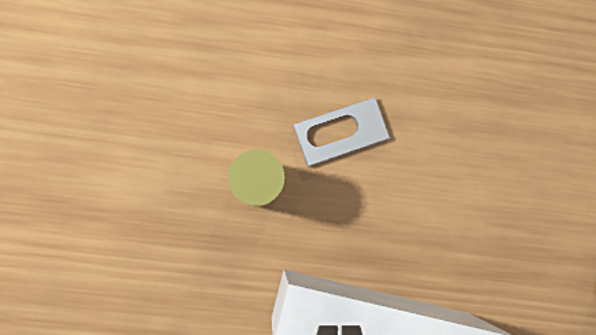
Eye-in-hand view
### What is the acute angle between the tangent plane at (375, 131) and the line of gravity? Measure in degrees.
90

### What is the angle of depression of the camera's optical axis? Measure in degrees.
85

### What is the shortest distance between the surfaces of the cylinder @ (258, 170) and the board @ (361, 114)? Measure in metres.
0.02

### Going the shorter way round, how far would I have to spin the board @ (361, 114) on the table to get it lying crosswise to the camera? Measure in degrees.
19

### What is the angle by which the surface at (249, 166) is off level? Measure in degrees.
0

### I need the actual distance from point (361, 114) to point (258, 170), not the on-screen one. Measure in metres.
0.12

